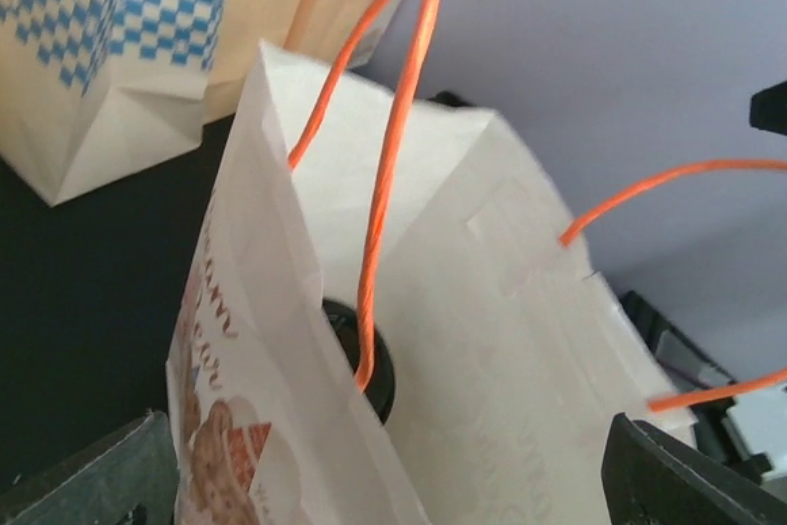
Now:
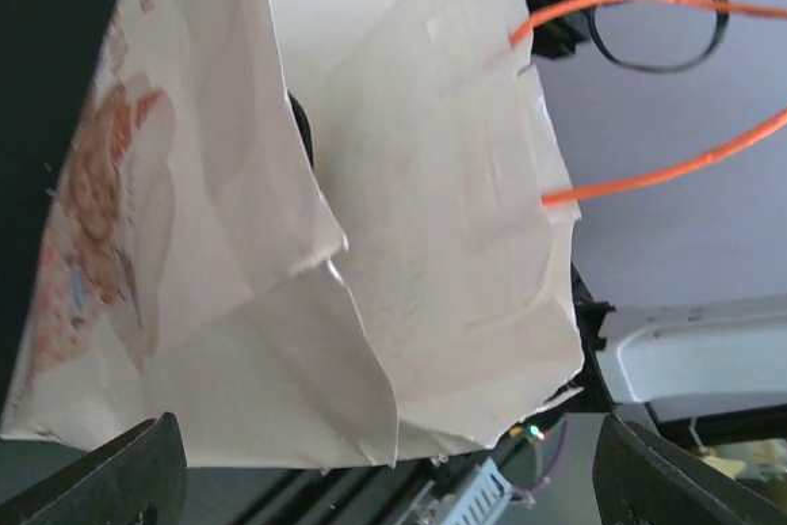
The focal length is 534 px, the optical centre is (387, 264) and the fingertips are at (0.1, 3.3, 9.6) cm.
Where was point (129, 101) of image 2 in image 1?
[239, 424]
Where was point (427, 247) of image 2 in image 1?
[538, 444]
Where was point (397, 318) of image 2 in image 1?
[530, 520]
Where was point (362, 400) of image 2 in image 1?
out of view
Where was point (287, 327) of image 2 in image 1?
out of view
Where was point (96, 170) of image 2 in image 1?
[224, 484]
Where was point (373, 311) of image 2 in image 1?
[500, 509]
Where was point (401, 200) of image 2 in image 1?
[495, 392]
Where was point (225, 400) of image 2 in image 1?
out of view
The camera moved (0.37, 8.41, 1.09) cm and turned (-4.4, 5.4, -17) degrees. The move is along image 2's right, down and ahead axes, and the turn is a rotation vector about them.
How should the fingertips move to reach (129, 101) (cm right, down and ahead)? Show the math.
Same point in image 1: (239, 424)
Lens distortion: small
Corrected for the turn = (239, 424) rotated by (4.4, -5.4, 17) degrees = (151, 327)
Shift in y = 327 − 101 = 226 px
Pixels from centre = 327 − 264 = 63 px
Depth = (focal length × move down − pixels from centre × move ahead) / shift = (534 × 8.41 − 63 × 1.09) / 226 = (4490.94 − 68.67) / 226 = 4422.27 / 226 = 19.6 cm
Right of the camera ≈ -9.6 cm
Down from the camera ≈ -6.1 cm
From the fingertips = (right, down, depth) − fingertips = (-9.6, -6.1, 19.6) − (0.1, 3.3, 9.6) = (-9.7, -9.4, 10.0) cm
Between the fingers? no
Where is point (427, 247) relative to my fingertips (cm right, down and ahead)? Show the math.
Same point in image 1: (538, 444)
Lens distortion: small
Corrected for the turn = (538, 444) rotated by (4.4, -5.4, 17) degrees = (432, 425)
Shift in y = 425 − 247 = 178 px
Pixels from centre = 425 − 264 = 161 px
Depth = (focal length × move down − pixels from centre × move ahead) / shift = (534 × 8.41 − 161 × 1.09) / 178 = (4490.94 − 175.49) / 178 = 4315.45 / 178 = 24.2 cm
Right of the camera = (x − centre x) × depth / focal length = (427 − 387) × 24.2 / 534 = 1.8 cm
Down from the camera = (y − centre y) × depth / focal length = (247 − 264) × 24.2 / 534 = -0.8 cm
From the fingertips = (right, down, depth) − fingertips = (1.8, -0.8, 24.2) − (0.1, 3.3, 9.6) = (1.7, -4.1, 14.6) cm
Between the fingers? no
